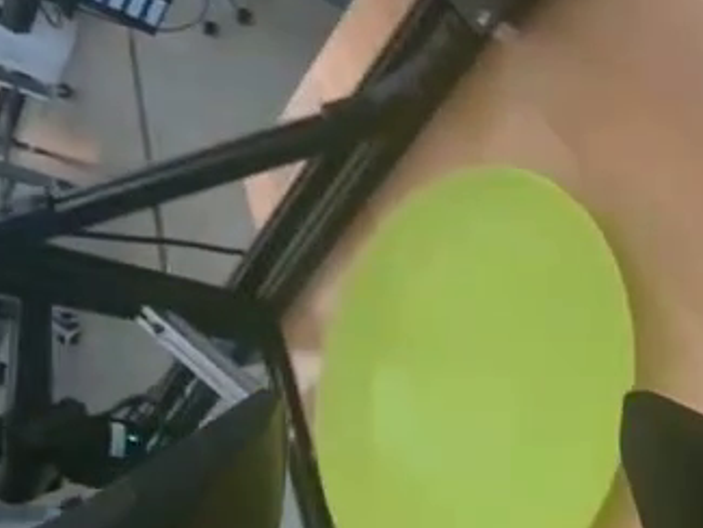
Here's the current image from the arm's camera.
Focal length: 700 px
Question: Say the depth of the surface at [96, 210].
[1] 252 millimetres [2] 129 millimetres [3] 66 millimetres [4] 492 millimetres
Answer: [4] 492 millimetres

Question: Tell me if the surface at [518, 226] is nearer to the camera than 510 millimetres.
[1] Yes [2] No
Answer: [1] Yes

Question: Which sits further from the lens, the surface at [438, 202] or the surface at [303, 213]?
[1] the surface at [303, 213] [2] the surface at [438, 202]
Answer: [1] the surface at [303, 213]

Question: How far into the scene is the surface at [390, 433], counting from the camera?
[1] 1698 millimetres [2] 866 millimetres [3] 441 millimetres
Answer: [3] 441 millimetres

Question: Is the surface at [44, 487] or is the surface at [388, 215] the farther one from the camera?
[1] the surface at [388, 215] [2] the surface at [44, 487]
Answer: [2] the surface at [44, 487]

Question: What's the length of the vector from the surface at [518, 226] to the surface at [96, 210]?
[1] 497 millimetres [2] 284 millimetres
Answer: [2] 284 millimetres

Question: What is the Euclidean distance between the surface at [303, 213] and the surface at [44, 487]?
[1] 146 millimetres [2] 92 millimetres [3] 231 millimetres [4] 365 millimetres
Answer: [4] 365 millimetres

